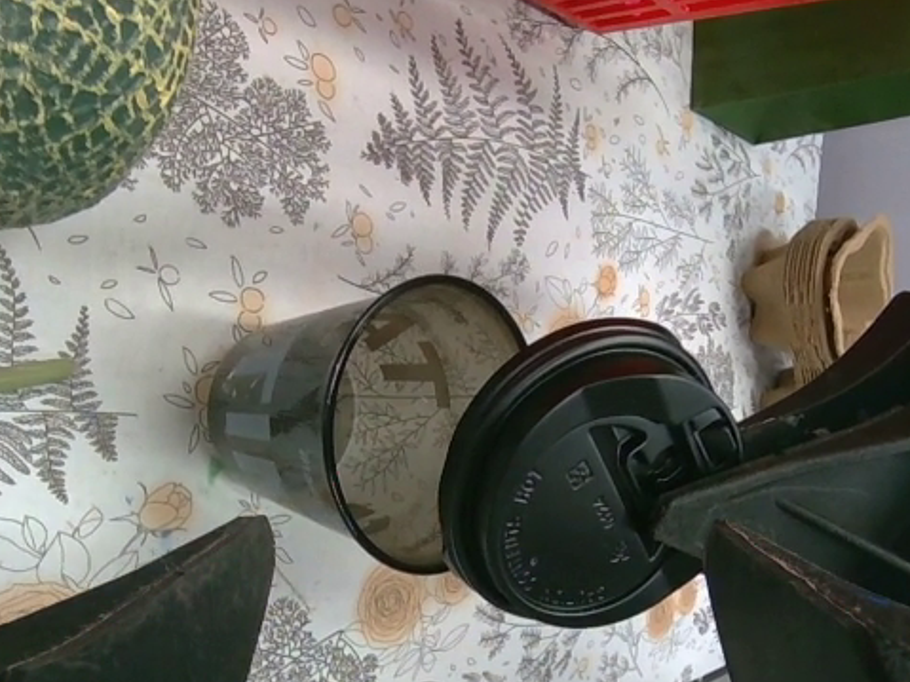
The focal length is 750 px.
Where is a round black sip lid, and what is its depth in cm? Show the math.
Location: (601, 420)
Opposite edges: (537, 617), (639, 321)
Size in the image = √((639 - 537)² + (617 - 321)²) = 313 px
Actual size ≈ 8.3 cm
Depth = focal length × actual size / size in the image = 750 × 8.3 / 313 = 19.9 cm
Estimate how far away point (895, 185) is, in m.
0.687
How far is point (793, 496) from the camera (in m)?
0.204
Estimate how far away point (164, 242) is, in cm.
24.7
